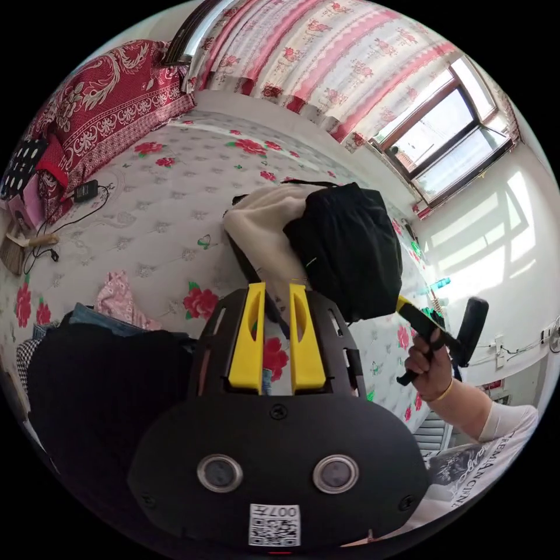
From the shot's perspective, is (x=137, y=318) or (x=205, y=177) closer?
(x=137, y=318)

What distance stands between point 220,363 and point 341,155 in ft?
4.701

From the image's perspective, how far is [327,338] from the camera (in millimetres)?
80

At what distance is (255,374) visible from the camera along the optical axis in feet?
0.206

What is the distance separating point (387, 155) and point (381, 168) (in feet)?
0.787

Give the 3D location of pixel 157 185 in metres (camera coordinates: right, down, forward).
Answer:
(-0.374, -0.299, 0.352)

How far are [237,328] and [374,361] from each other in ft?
1.844

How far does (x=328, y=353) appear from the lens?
0.072 meters

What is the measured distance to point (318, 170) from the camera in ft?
2.836

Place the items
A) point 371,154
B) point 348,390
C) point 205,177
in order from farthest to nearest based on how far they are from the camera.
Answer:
point 371,154, point 205,177, point 348,390

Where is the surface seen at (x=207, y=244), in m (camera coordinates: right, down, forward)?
(-0.179, -0.098, 0.365)

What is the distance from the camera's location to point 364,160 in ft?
3.156

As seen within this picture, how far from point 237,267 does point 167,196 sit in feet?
0.992

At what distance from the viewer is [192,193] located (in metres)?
0.397

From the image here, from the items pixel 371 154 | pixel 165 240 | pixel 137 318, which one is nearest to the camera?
pixel 137 318

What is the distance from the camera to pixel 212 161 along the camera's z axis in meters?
0.488

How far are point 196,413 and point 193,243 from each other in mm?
384

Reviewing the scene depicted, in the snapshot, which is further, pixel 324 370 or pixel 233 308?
pixel 233 308

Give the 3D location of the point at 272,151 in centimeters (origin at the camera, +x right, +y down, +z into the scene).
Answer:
(-5.6, -71.4, 70.7)

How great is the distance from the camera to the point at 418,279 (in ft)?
3.340

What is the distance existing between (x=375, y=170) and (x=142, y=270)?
160.1 centimetres

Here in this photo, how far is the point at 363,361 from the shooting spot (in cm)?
44.5

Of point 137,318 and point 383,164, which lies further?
point 383,164
